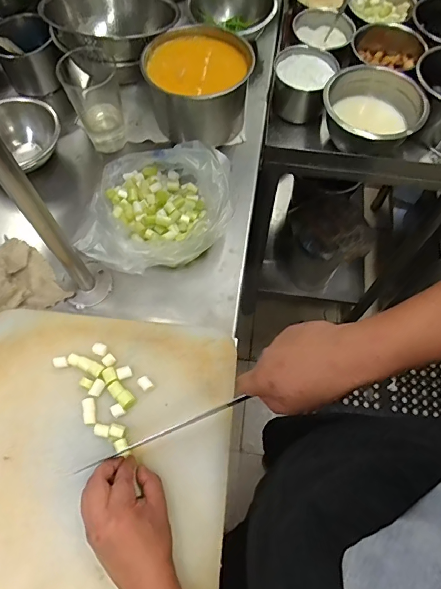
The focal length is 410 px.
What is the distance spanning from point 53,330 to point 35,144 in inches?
13.77

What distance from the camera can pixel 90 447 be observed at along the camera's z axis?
0.500 m

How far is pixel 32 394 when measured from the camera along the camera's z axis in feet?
1.726

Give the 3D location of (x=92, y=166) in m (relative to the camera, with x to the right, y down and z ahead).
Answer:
(-0.226, -0.227, 0.730)

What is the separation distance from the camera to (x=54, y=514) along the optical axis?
0.469 meters

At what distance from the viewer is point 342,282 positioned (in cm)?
128.5

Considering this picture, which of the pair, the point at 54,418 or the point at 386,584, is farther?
the point at 54,418

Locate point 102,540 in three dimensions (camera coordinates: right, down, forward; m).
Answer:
(-0.113, 0.235, 0.395)

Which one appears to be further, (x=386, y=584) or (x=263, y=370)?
(x=263, y=370)

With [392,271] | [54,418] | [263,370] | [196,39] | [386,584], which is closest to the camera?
[386,584]

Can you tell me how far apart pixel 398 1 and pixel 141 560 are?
41.34 inches

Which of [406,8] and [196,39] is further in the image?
[406,8]

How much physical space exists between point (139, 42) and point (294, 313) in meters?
1.025

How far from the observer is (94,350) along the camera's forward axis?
53.5 centimetres

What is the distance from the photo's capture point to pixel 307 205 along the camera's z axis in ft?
3.663

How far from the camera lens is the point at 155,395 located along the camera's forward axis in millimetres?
522

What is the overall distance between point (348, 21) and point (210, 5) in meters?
0.273

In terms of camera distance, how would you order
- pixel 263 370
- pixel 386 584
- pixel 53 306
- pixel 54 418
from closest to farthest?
1. pixel 386 584
2. pixel 263 370
3. pixel 54 418
4. pixel 53 306

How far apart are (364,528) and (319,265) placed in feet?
2.965

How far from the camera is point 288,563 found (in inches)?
10.67

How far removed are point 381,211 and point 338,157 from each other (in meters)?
0.989

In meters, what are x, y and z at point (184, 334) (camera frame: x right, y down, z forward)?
(-0.048, 0.053, 0.553)

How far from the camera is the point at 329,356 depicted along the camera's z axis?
380 mm
